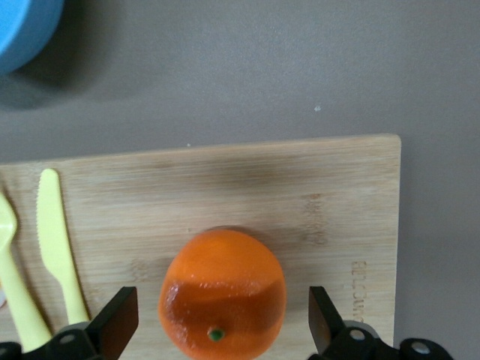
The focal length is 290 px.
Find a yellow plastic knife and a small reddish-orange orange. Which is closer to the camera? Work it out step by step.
Yellow plastic knife: pixel (58, 244), depth: about 19.8 cm
Small reddish-orange orange: pixel (223, 292), depth: about 15.1 cm
Comparison: 15.1 < 19.8
Closer to the camera: small reddish-orange orange
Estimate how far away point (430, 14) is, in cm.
17.6
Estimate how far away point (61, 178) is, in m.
0.190
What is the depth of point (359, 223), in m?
0.192
